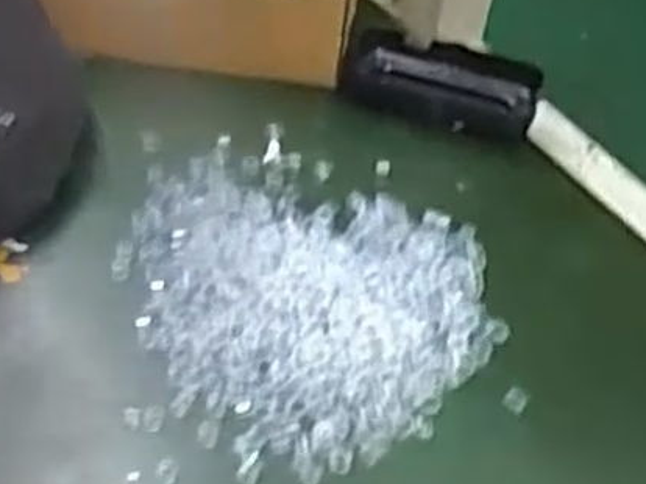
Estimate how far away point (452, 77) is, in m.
0.575
